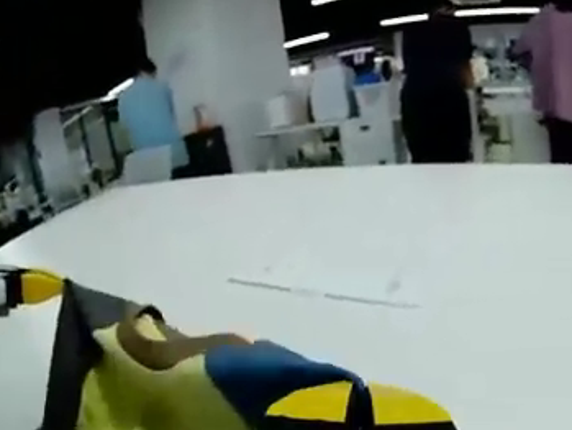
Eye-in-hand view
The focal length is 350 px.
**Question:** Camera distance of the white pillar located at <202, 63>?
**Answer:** 109.4 inches, roughly.

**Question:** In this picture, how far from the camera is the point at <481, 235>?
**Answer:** 18.1 inches.

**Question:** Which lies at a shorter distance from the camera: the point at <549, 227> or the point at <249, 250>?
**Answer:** That's the point at <549, 227>.

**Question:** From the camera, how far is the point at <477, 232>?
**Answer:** Estimated at 18.5 inches.

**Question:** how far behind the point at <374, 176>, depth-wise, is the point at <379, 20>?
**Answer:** The point at <379, 20> is 166.0 inches farther back.

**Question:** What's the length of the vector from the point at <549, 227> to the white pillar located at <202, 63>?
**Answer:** They're about 116.1 inches apart.

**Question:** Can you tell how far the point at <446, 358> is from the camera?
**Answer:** About 10.7 inches.

